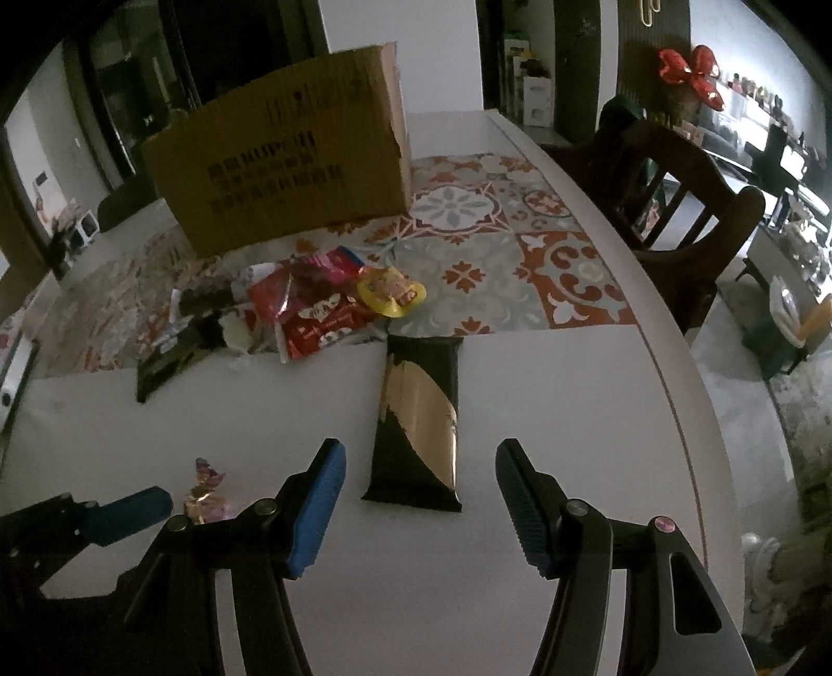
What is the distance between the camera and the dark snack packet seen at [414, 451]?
I'd say 13 cm.
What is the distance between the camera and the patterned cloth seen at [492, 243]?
I'd say 22 cm.
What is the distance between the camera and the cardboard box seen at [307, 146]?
I'd say 19 cm.
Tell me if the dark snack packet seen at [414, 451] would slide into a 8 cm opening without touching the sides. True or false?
true
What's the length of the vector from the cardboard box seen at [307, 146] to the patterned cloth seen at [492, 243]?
Best guess: 16 cm.
